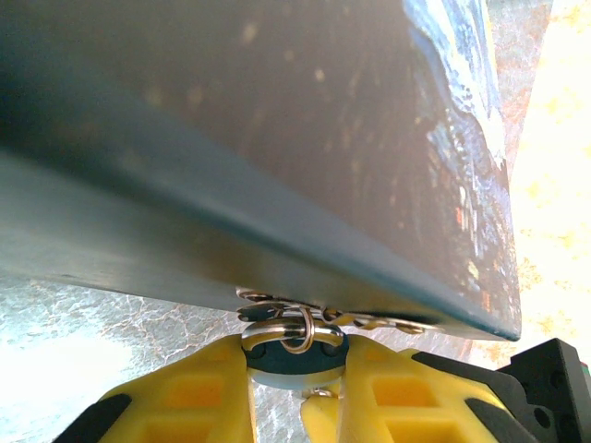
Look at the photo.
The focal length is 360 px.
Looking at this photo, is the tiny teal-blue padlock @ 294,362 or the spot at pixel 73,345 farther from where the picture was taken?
From the camera's viewpoint, the farther of the tiny teal-blue padlock @ 294,362 and the spot at pixel 73,345 is the spot at pixel 73,345.
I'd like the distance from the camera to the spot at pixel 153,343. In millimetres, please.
The estimated depth of the spot at pixel 153,343 from the camera is 144 mm.
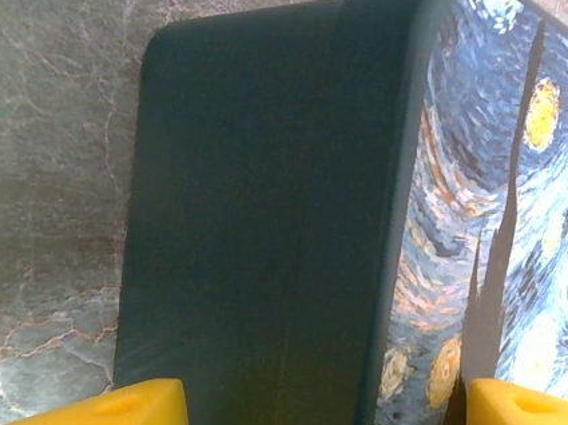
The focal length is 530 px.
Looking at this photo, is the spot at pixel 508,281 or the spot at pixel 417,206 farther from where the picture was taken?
From the camera's viewpoint, the farther of the spot at pixel 508,281 and the spot at pixel 417,206 is the spot at pixel 508,281.
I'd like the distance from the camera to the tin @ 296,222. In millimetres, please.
The estimated depth of the tin @ 296,222 from the camera is 78 mm.
